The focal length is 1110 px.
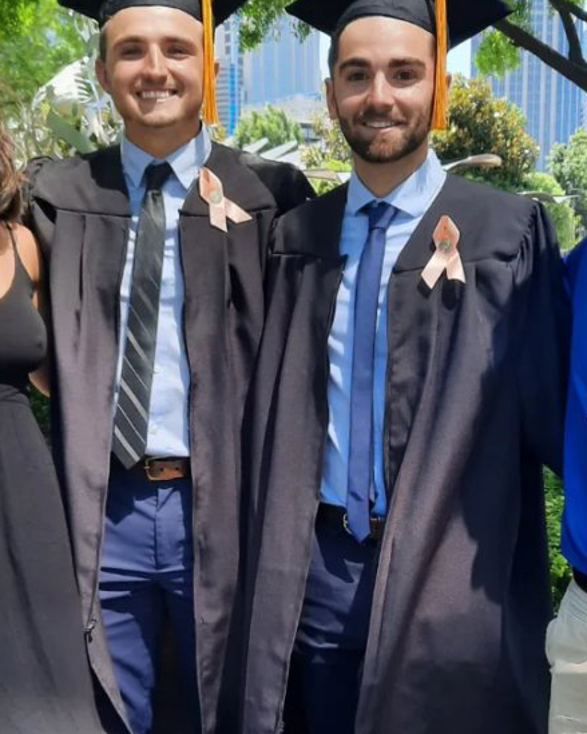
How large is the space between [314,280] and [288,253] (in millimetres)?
115

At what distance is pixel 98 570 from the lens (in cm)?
243

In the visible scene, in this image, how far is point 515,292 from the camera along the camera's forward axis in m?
2.29

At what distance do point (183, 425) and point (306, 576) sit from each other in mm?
448

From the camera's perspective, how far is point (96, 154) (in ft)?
9.09

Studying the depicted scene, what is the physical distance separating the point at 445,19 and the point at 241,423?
3.26ft

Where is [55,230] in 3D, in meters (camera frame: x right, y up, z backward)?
(-0.55, 0.31, -2.61)

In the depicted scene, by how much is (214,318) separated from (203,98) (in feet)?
1.97

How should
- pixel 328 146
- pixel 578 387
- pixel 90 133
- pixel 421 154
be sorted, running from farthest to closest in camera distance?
pixel 328 146, pixel 90 133, pixel 421 154, pixel 578 387

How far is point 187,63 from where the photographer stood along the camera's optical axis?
8.65ft

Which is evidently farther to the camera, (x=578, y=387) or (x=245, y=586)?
(x=245, y=586)

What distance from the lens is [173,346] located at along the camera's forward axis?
8.33 feet

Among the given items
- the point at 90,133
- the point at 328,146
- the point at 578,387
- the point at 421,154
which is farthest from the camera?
the point at 328,146

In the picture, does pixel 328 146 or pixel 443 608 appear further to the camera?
pixel 328 146

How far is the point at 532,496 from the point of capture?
2.34m

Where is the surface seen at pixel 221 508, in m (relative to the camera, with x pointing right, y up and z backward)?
(-0.16, -0.32, -2.46)

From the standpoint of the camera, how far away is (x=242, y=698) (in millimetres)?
2378

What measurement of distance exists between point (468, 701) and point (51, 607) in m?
0.90

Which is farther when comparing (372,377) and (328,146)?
(328,146)

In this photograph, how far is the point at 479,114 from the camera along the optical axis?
3748 centimetres

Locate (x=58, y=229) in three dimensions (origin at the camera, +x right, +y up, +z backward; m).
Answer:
(-0.54, 0.31, -2.60)

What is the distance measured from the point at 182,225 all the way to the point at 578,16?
4.72 metres

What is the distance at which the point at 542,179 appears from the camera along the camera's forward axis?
4703 cm
